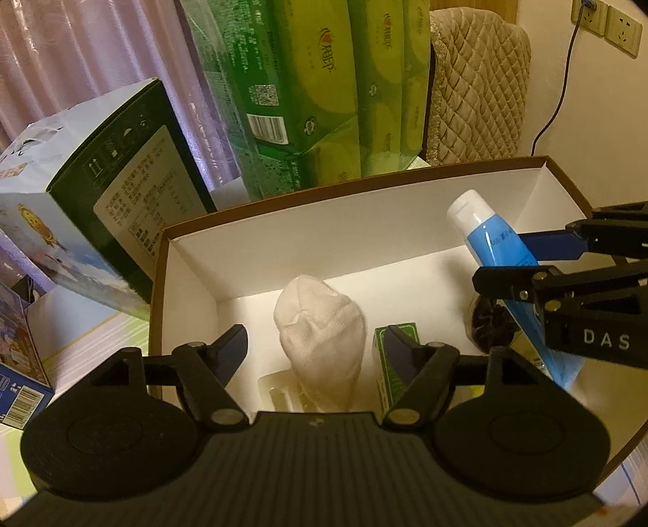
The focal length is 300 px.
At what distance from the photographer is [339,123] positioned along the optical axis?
0.731ft

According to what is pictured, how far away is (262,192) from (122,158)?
132 mm

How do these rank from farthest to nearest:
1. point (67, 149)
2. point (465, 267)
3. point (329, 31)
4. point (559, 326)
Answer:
point (465, 267) > point (329, 31) > point (67, 149) > point (559, 326)

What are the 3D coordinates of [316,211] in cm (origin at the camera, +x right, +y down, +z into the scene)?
(0.0, -3.3, 21.5)

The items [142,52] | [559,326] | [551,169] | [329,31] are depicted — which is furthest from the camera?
[142,52]

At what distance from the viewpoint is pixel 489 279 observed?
0.144m

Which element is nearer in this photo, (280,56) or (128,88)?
(280,56)

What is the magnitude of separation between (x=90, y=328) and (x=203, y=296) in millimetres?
186

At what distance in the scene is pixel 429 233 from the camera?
0.268 metres

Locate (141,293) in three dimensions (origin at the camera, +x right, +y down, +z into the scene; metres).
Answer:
(-0.138, 0.028, 0.208)

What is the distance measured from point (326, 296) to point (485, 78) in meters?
0.500

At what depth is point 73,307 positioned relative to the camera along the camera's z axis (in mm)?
302

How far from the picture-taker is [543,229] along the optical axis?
24.3cm

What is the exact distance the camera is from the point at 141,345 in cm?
27.1

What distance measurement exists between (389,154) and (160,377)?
31.0cm

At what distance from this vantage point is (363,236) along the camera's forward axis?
0.251m

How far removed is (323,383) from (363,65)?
0.241m

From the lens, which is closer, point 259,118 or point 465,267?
point 259,118

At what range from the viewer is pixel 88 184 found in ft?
0.464

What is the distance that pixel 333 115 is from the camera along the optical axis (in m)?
0.212

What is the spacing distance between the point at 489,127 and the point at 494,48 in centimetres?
18.0

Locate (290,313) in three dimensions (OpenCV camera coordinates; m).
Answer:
(-0.019, 0.041, 0.220)

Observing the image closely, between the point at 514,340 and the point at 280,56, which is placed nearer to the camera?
the point at 280,56
